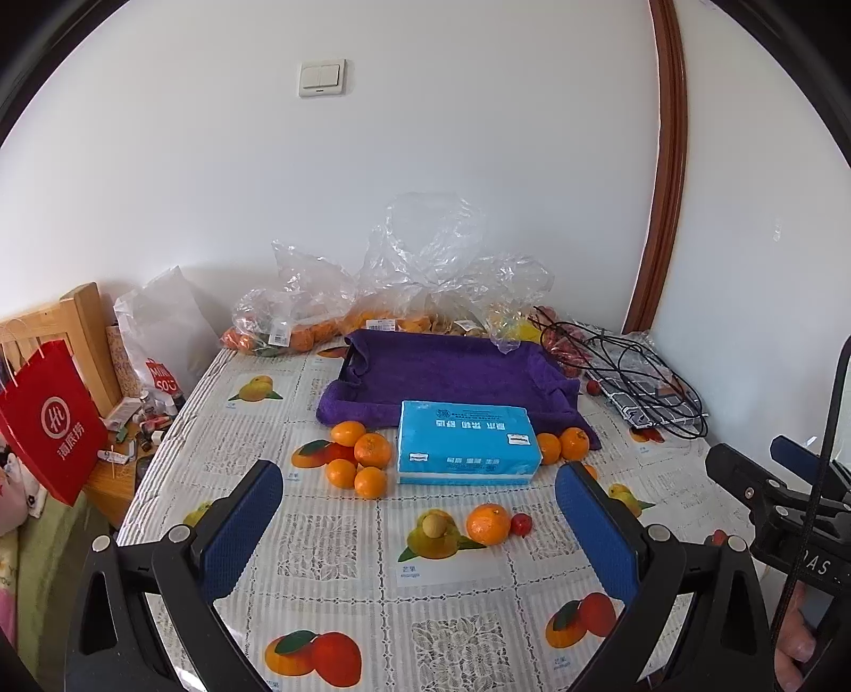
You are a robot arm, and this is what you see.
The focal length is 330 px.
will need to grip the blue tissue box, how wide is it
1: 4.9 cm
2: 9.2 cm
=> 2
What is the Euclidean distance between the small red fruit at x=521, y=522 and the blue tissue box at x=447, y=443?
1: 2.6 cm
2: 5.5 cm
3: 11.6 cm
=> 3
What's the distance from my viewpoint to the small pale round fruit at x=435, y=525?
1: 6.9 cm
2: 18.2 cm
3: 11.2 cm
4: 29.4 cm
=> 4
